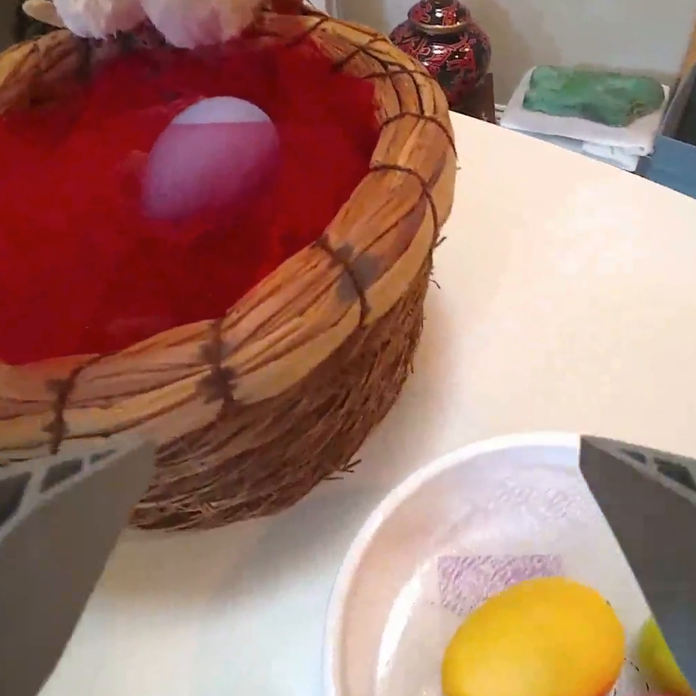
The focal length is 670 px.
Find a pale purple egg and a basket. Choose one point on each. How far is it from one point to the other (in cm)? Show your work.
Pale purple egg: at (211, 157), depth: about 20.7 cm
Basket: at (254, 403), depth: about 18.0 cm
Offset across the image: about 7.3 cm
Depth offset = 20.7 - 18.0 = 2.7 cm
Total distance = sqrt(offset across the image^2 + depth offset^2) = sqrt(7.3^2 + 2.7^2) = 7.8 cm
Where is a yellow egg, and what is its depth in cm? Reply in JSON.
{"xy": [535, 653], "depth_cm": 17.7}
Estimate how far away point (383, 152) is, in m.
0.222
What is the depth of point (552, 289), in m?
0.343
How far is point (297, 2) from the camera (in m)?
0.301
